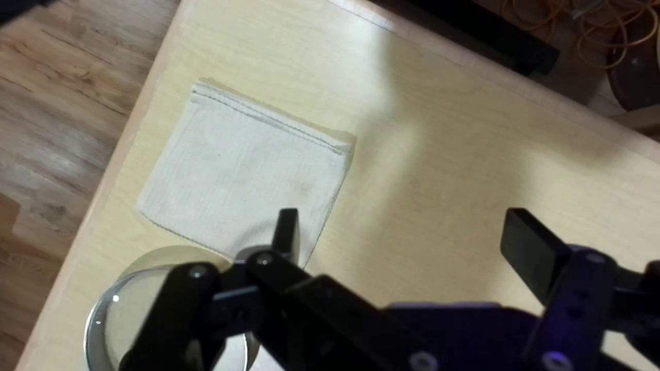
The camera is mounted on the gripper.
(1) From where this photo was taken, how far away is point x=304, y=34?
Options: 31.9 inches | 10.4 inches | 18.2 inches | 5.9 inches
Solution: 18.2 inches
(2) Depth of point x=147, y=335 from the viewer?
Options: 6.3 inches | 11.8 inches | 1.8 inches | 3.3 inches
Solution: 3.3 inches
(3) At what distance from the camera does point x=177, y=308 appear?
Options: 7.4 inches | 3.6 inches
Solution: 3.6 inches
